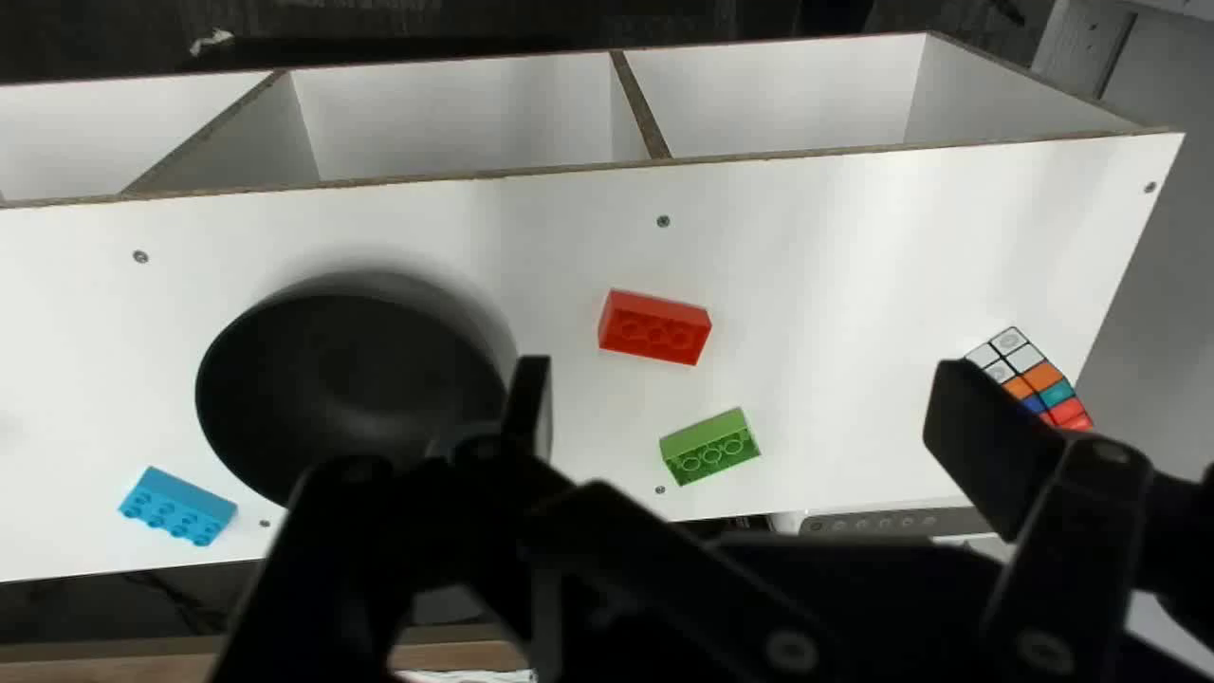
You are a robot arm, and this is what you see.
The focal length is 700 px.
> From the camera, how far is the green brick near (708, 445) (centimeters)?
about 49.6 centimeters
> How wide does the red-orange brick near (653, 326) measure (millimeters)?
about 38 millimeters
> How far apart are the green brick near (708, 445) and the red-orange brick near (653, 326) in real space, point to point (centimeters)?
about 11.5 centimeters
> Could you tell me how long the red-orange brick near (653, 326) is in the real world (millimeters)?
about 70 millimeters
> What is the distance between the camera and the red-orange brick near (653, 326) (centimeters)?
about 42.8 centimeters
